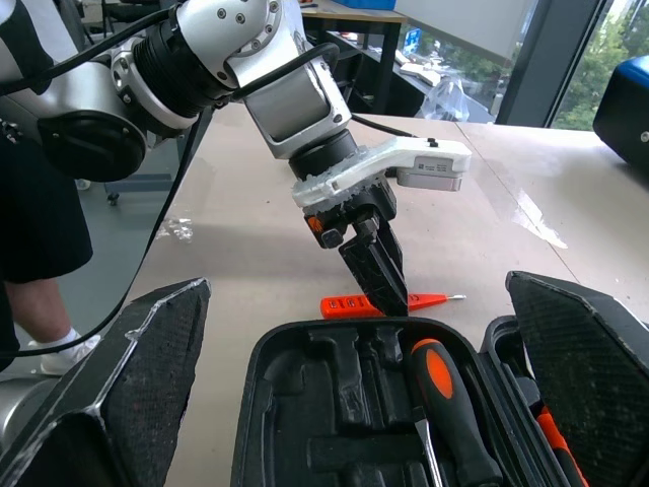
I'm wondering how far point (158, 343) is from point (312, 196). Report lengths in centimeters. 18.5 cm.
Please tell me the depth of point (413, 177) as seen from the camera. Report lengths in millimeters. 247 mm.
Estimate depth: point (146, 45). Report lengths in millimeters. 247 mm.
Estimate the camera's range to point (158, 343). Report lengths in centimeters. 7.3 cm.
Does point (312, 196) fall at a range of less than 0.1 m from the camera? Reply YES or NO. NO.
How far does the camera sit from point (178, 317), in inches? 3.2 in.
